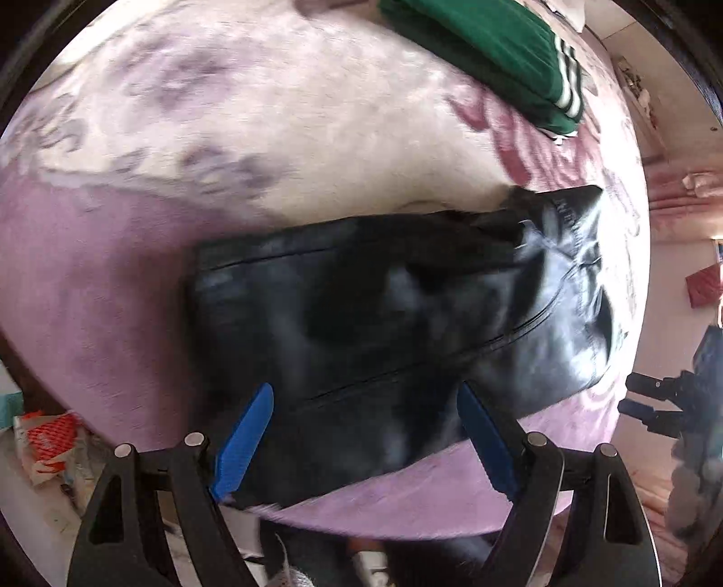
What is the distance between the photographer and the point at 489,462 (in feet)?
0.25

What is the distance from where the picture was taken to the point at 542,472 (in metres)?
0.06

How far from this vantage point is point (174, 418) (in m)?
0.18

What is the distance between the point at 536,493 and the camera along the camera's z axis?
0.05 meters

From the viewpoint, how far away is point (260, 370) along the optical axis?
0.16m

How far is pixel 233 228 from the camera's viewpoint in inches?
7.91
